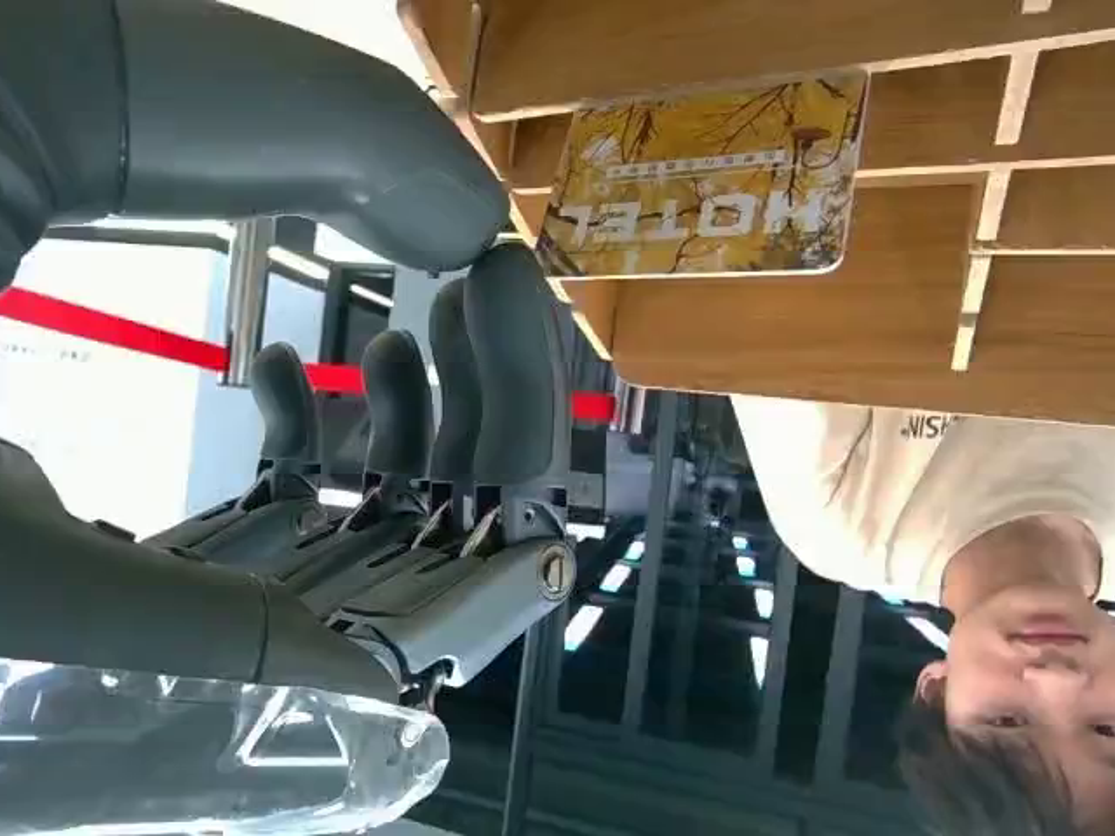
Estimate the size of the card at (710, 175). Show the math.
True span ≈ 5.3 cm
Opposite edges: (554, 180), (852, 172)
Apparent span = √((852 − 554)² + (180 − 172)²) = 298 px
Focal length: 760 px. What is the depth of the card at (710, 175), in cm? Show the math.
Distance from the camera = focal length × true span / apparent span = 760 × 5.3 / 298 = 13.5 cm
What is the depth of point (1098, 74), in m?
0.126
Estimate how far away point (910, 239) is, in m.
0.202
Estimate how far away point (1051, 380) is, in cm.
18.5
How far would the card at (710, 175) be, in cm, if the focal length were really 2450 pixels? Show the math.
Distance from the camera = focal length × true span / apparent span = 2450 × 5.3 / 298 = 43.6 cm
